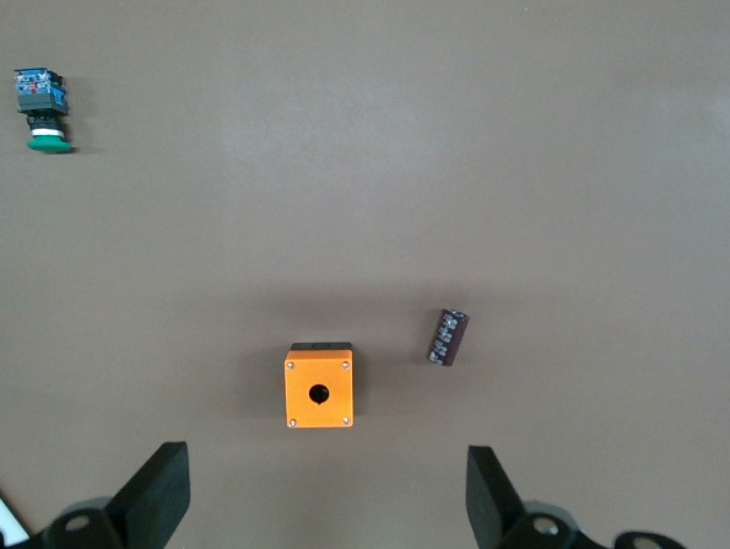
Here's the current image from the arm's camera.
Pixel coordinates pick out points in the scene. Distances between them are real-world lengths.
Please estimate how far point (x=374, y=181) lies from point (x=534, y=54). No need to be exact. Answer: They're about 22 centimetres apart.
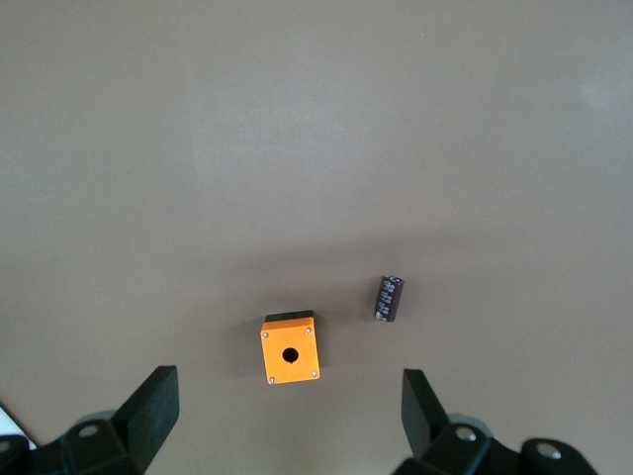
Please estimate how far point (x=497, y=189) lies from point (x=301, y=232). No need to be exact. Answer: They're about 29 centimetres apart.
